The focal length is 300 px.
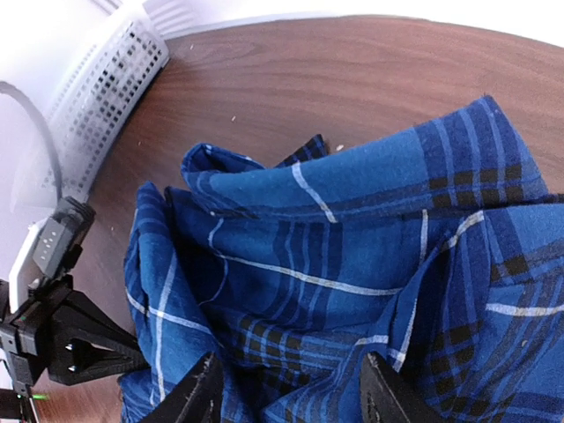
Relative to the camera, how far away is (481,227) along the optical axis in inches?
3.99

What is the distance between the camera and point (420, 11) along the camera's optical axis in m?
0.196

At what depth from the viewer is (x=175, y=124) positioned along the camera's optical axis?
0.301 meters

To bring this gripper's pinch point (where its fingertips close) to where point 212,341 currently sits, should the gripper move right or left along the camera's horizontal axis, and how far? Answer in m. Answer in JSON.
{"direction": "left", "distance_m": 0.038}

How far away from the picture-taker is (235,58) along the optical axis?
0.290 meters

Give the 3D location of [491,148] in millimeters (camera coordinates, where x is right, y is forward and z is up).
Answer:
(84, 101, 25)

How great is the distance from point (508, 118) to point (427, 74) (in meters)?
0.063

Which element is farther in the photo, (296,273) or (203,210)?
(203,210)

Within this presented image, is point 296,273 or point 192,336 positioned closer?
point 192,336

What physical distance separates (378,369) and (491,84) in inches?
7.02

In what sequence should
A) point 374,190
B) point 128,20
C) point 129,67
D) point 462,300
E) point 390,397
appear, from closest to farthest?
point 390,397 < point 462,300 < point 374,190 < point 128,20 < point 129,67

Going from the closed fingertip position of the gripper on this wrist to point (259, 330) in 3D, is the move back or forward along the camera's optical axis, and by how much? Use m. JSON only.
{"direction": "forward", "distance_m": 0.052}

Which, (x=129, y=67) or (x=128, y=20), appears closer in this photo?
(x=128, y=20)

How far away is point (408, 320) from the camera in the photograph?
98 millimetres

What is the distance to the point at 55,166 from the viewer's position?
11.87 inches

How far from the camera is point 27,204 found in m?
0.283

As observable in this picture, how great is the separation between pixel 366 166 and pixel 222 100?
20.0 cm

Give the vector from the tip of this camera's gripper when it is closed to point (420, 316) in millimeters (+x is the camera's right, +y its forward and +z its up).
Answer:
(52, 15, 11)

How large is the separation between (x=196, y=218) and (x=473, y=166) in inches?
6.23

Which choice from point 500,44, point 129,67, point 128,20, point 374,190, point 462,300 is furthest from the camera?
point 129,67

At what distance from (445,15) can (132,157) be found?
1.190 ft

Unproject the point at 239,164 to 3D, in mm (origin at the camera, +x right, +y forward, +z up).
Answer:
(-29, 184, 28)

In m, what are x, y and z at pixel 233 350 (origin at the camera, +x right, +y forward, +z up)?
(-0.029, 0.150, -0.077)

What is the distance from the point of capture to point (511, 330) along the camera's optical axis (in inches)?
3.37

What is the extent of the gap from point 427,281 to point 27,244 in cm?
22.9

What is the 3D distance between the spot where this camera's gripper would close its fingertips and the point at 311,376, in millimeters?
48

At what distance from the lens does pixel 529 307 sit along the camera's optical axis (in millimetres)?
84
